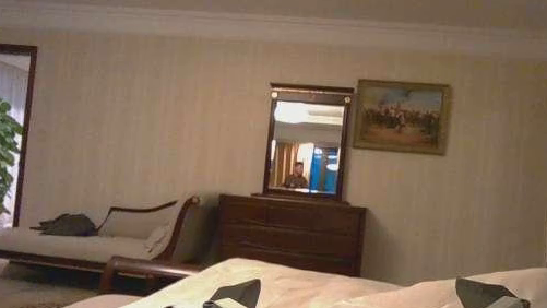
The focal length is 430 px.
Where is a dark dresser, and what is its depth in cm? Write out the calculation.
Position in the image: (316, 235)
Opposite edges: (218, 223), (362, 240)
Apparent span = sqrt((362 - 218)^2 + (240 - 223)^2) = 145 px
Physical span ≈ 110.6 cm
Depth = focal length * physical span / apparent span = 430 * 110.6 / 145 = 328.0 cm
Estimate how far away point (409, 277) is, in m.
3.60
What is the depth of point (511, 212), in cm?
354.4
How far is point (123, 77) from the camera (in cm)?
383.9
